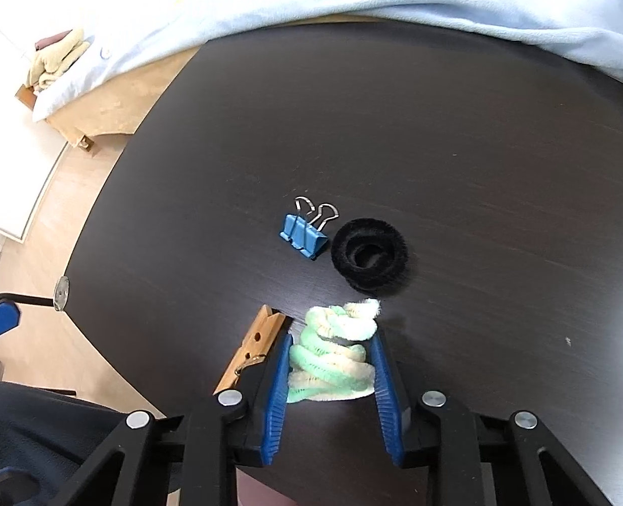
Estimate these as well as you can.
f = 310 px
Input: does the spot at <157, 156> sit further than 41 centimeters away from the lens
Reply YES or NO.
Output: NO
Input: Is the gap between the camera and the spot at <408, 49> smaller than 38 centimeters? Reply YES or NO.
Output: YES
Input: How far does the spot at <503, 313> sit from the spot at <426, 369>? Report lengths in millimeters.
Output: around 49 millimeters
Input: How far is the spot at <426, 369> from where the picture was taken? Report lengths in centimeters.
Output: around 13.7 centimeters
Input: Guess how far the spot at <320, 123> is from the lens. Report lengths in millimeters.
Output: around 214 millimeters
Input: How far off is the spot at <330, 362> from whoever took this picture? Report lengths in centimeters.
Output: around 10.4 centimeters
